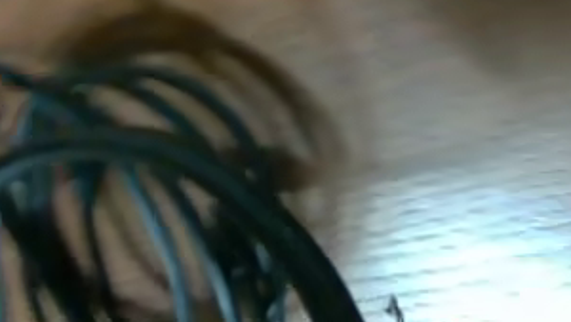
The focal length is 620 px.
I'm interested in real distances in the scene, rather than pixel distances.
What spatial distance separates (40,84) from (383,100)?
10.7 centimetres

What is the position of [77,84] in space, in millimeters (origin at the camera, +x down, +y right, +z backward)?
(-23, -60, -197)

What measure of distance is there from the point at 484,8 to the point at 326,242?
78mm

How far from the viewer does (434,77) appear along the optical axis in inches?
5.98

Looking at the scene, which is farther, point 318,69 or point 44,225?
point 44,225

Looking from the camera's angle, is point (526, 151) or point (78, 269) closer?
point (526, 151)

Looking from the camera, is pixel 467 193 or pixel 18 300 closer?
pixel 467 193

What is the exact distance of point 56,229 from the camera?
21.3 centimetres

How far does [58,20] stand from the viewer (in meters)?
0.19

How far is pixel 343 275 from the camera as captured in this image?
6.97 inches

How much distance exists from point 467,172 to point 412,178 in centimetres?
1.5

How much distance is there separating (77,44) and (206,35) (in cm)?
4.3

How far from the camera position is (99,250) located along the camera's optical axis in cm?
20.9

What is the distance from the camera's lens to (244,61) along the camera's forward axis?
17.2 cm

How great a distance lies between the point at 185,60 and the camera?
17.9 cm

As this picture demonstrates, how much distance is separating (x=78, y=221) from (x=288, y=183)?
0.242 ft

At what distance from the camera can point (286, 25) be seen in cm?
16.5

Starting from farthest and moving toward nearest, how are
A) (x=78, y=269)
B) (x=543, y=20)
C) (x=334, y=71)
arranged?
(x=78, y=269)
(x=334, y=71)
(x=543, y=20)

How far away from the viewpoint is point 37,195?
212 millimetres

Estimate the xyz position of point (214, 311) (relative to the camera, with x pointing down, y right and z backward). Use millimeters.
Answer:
(47, -21, -197)

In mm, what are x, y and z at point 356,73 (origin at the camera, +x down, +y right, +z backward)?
(-23, 19, -160)

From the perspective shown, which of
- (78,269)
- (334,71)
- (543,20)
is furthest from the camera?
(78,269)

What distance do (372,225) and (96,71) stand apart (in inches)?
3.65
